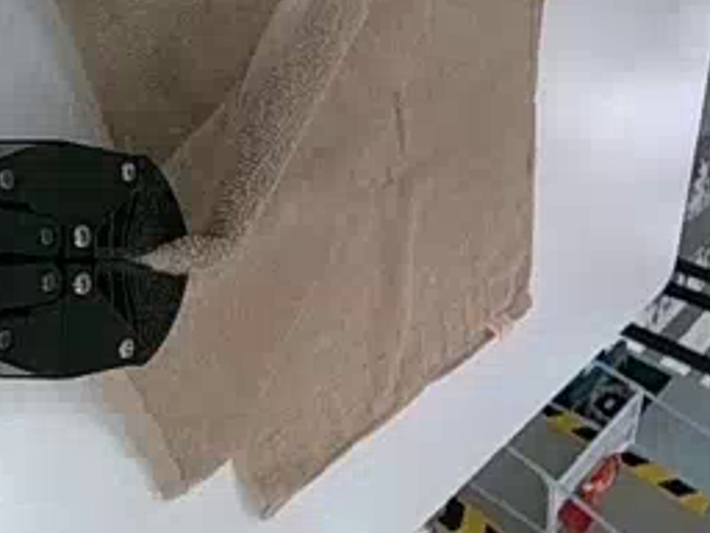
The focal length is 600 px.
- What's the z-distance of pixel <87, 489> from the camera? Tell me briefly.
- Roughly 34.9 centimeters.
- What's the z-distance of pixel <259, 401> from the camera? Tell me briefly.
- Roughly 40.3 centimeters.
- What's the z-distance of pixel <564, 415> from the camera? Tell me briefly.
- Roughly 252.6 centimeters.
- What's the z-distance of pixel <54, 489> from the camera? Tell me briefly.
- Roughly 33.5 centimeters.
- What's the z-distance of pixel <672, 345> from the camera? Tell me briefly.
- Roughly 211.9 centimeters.
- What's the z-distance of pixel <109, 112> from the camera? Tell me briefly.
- Roughly 28.0 centimeters.
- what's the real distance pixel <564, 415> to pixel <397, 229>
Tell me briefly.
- My estimate is 235.6 centimeters.
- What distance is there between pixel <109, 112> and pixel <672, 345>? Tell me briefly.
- roughly 226.0 centimeters
